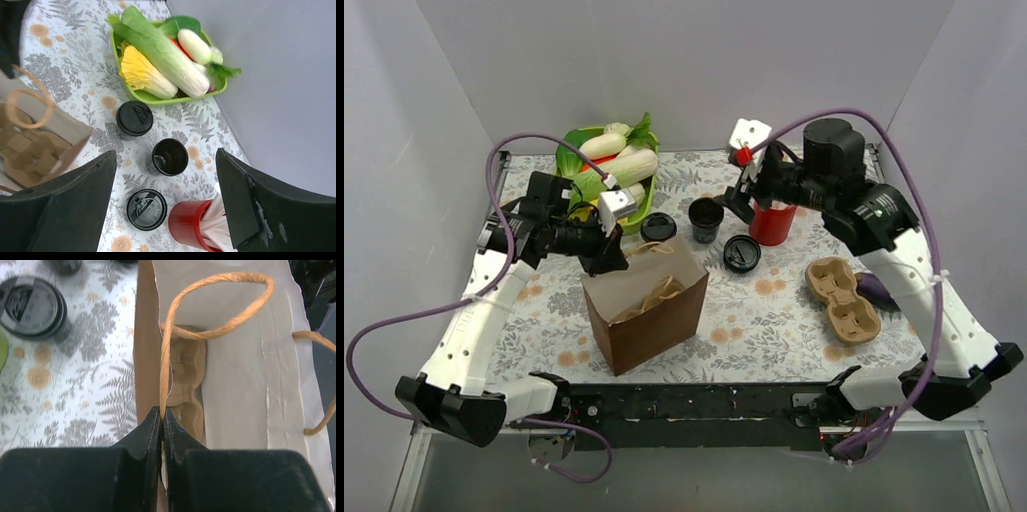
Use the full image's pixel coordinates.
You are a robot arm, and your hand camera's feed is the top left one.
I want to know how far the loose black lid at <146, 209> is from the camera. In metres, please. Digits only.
0.489
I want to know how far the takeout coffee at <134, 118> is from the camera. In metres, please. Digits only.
0.483
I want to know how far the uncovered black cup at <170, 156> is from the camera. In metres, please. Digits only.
0.552
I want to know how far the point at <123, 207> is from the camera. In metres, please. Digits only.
0.501
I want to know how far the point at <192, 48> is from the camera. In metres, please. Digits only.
0.605
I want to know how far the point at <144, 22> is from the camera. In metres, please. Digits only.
0.525
